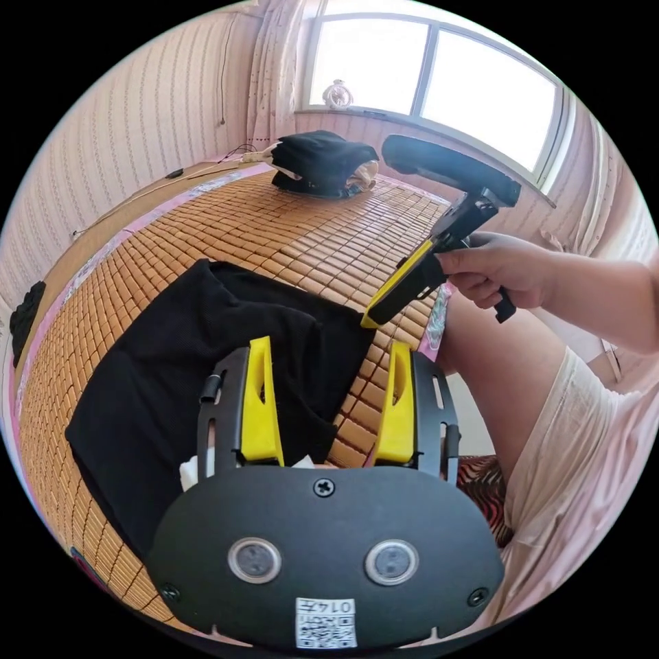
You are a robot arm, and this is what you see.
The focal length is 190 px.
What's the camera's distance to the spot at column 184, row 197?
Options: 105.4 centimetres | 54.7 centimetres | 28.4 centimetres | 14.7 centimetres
54.7 centimetres
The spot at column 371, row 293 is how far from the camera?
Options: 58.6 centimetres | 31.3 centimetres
31.3 centimetres
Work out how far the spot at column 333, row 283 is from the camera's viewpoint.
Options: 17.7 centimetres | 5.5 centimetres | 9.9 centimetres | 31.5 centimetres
31.5 centimetres
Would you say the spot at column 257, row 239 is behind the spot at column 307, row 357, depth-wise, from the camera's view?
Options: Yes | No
Yes
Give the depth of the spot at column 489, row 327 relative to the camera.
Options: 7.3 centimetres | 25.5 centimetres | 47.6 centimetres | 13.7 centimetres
25.5 centimetres
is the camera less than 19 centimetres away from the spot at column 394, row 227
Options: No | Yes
No
